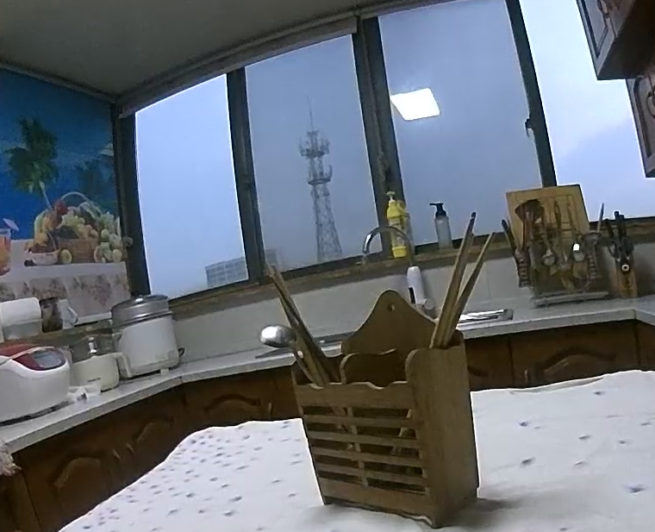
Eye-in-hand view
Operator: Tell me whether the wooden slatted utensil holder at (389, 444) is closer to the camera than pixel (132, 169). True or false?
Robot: true
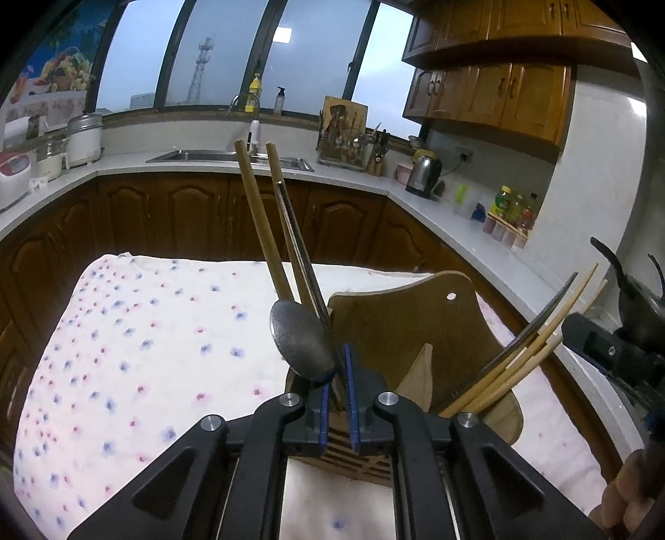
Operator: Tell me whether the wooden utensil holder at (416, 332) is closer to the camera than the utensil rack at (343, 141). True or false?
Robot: true
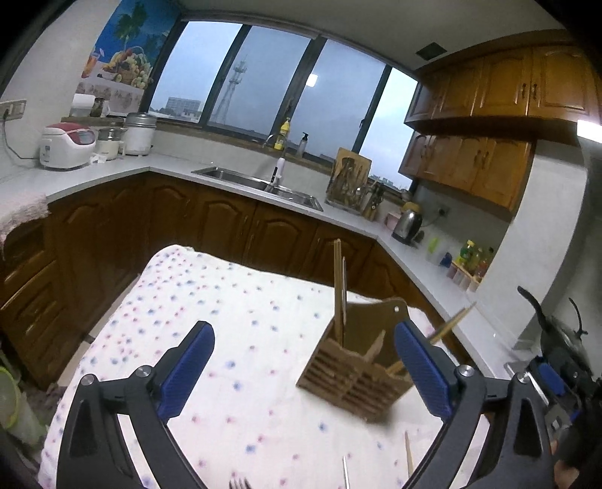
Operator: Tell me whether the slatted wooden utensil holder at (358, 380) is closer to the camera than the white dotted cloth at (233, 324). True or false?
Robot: true
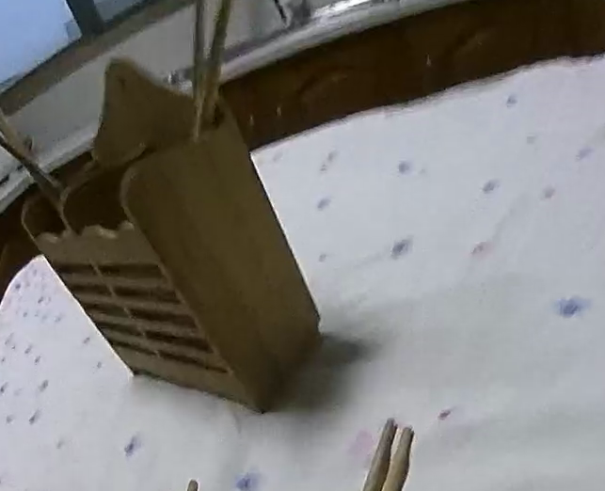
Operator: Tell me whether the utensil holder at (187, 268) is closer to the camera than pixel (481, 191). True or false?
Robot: true
